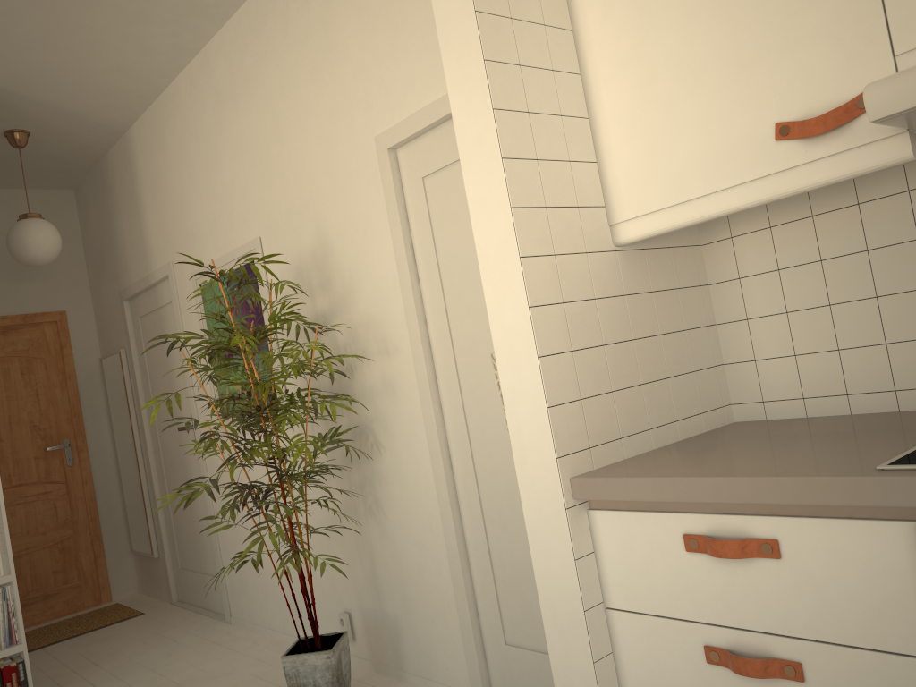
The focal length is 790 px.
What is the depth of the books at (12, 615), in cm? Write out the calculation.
Edges: (9, 585), (12, 645)
Physical span ≈ 26.5 cm
Span in the image = √((12 - 9)² + (645 - 585)²) = 60 px
Distance from the camera = focal length × physical span / span in the image = 790 × 26.5 / 60 = 348.9 cm
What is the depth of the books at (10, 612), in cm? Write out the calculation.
Edges: (6, 585), (11, 646)
Physical span ≈ 27.0 cm
Span in the image = √((11 - 6)² + (646 - 585)²) = 61 px
Distance from the camera = focal length × physical span / span in the image = 790 × 27.0 / 61 = 349.7 cm
